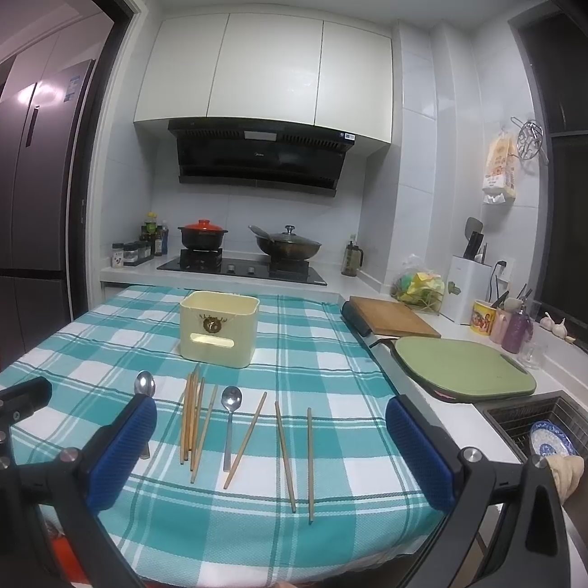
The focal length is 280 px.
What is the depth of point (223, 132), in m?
1.111
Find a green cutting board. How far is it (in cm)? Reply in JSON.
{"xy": [461, 370], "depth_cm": 49.0}
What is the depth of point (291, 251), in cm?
122.8
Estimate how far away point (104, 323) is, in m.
0.698
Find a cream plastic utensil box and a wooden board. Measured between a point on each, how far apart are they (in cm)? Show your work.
Cream plastic utensil box: pixel (218, 323), depth ~ 55.4 cm
Wooden board: pixel (388, 317), depth ~ 78.3 cm
Offset across the image ~ 46.1 cm
Depth offset = 78.3 - 55.4 = 22.9 cm
Straight-line distance = sqrt(offset across the image**2 + depth offset**2) = sqrt(46.1**2 + 22.9**2) = 51.5 cm
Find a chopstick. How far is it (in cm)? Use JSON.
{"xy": [255, 417], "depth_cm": 43.5}
